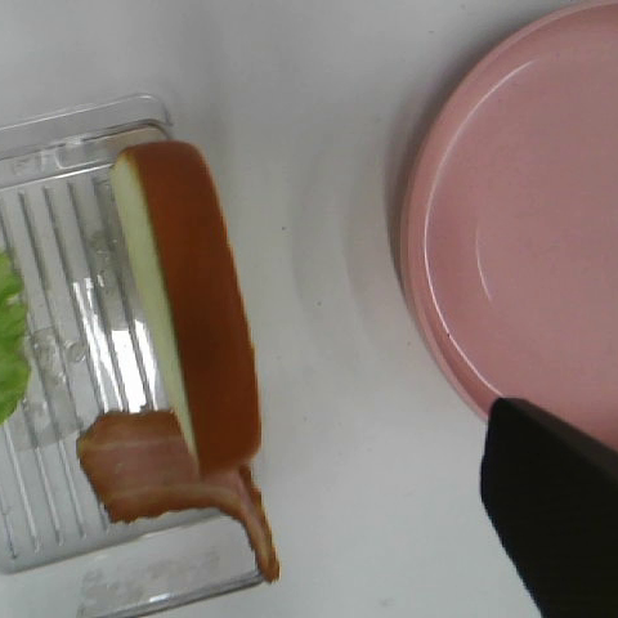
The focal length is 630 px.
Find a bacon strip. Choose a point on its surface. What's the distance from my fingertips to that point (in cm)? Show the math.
Where the fingertips would meet: pixel (227, 447), depth ~ 12.1 cm
Bacon strip: pixel (140, 466), depth ~ 28.9 cm
Forward = object depth - fingertip depth = 28.9 - 12.1 = 16.8 cm
Right of the fingertips ~ -3.9 cm
Down from the fingertips ~ 5.2 cm
Straight-line distance = sqrt(forward**2 + right**2 + down**2) = sqrt(16.8**2 + (-3.9)**2 + 5.2**2) = 18.0 cm
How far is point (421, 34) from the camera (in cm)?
29.9
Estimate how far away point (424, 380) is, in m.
0.304
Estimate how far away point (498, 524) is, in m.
0.117
